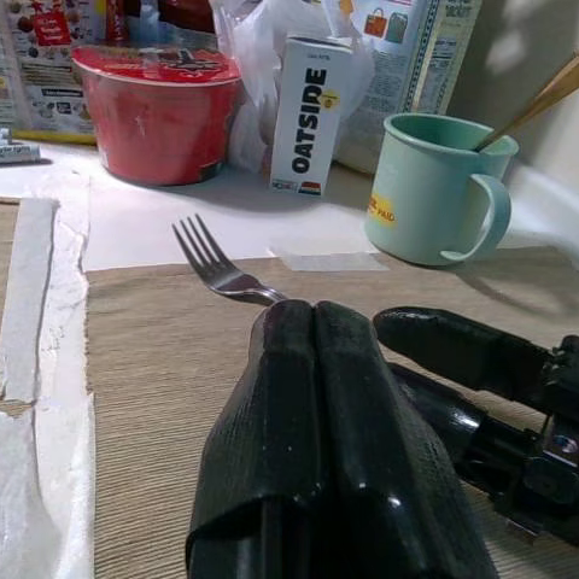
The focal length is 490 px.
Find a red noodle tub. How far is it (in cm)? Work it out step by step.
Position in the image: (162, 103)
Edge pixels: (91, 114), (230, 118)
Span in pixels = sqrt((230 - 91)^2 + (118 - 114)^2) = 139 px
Real span: about 10.8 cm
Distance from the camera = focal length * real span / span in pixels = 490 * 10.8 / 139 = 38.1 cm
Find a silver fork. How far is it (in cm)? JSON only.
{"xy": [221, 276], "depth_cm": 30.2}
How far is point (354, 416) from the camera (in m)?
0.064
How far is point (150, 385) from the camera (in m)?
0.226
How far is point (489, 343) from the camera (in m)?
0.197
